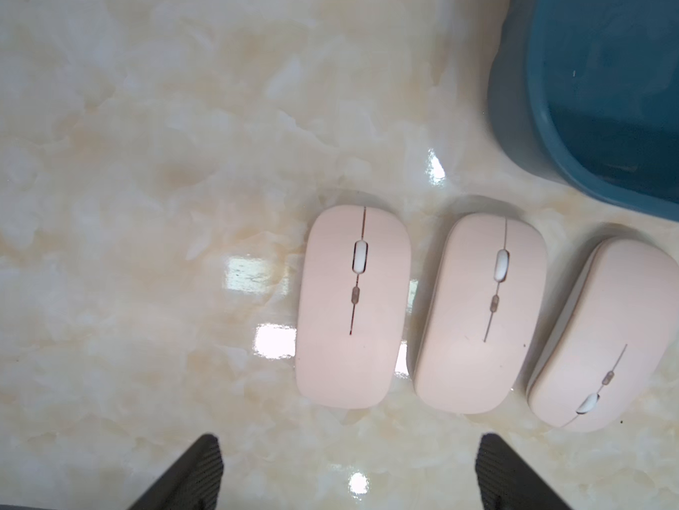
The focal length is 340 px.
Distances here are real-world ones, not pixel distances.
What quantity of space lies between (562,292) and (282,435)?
0.623 feet

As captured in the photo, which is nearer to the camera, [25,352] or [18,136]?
[18,136]

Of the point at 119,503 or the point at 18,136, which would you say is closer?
the point at 18,136

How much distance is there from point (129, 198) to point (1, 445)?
17.5cm

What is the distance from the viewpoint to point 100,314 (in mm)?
201

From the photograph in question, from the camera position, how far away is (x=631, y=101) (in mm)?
170

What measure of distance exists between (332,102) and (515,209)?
114 mm

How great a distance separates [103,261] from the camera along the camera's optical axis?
0.196 metres

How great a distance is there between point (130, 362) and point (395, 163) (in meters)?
0.191

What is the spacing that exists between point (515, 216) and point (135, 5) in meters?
0.220

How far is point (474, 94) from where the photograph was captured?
175mm

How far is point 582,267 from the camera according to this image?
0.622 ft

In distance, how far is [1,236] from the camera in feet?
0.637

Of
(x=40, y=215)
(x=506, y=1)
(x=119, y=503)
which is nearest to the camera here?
(x=506, y=1)

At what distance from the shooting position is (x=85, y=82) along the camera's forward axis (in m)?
0.179

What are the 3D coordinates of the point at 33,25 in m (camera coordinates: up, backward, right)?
(0.106, -0.175, -0.151)

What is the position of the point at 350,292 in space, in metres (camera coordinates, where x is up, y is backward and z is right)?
(-0.018, -0.167, 0.006)

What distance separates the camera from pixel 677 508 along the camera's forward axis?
0.715ft

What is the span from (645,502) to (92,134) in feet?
1.326

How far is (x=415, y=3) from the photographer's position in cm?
16.9

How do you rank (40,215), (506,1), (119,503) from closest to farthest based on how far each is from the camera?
(506,1)
(40,215)
(119,503)

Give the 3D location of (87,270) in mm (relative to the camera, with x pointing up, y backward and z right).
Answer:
(-9, -197, -142)

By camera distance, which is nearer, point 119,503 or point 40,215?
point 40,215
